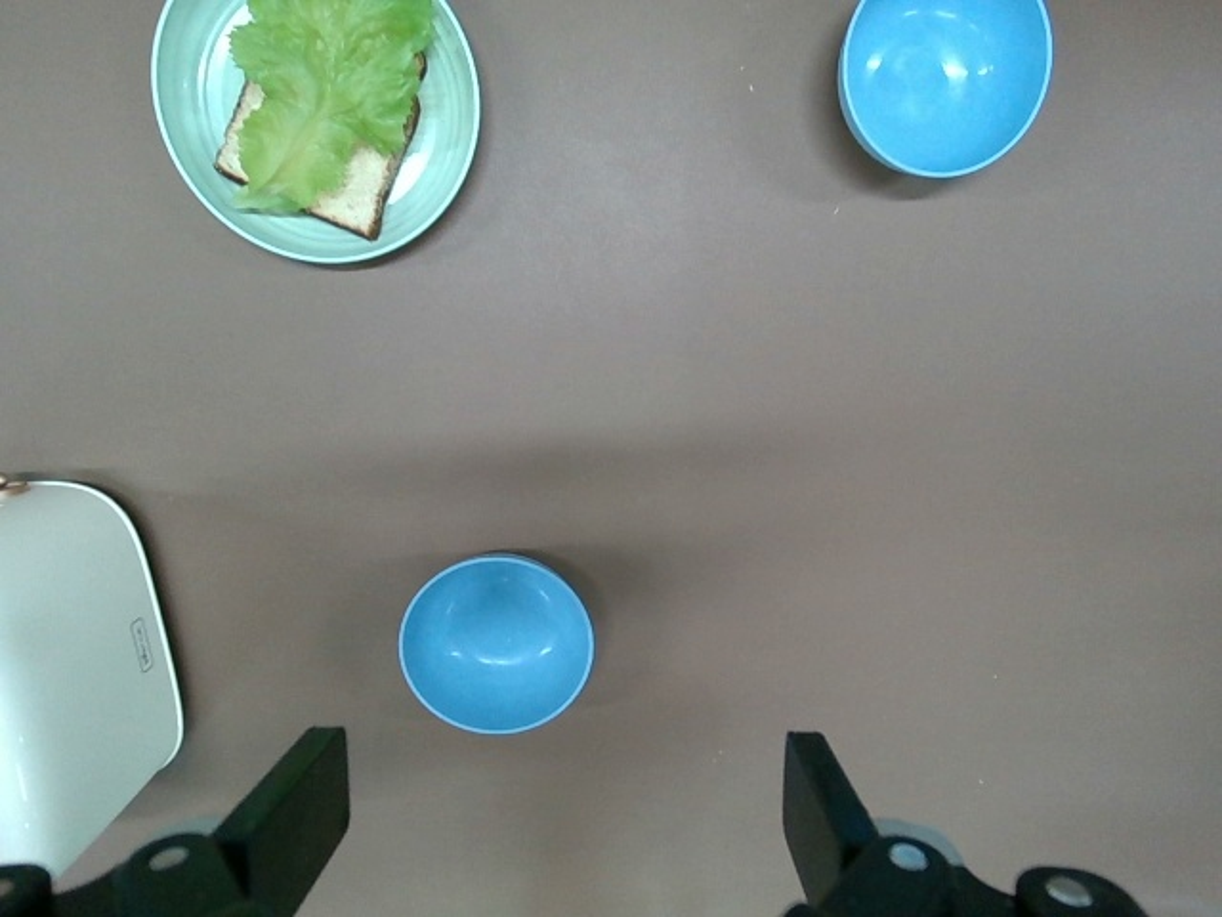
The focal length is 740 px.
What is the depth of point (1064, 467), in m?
0.567
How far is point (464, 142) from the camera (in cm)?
47.7
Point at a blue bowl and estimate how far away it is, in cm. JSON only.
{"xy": [493, 635], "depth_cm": 56.1}
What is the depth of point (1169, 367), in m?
0.554
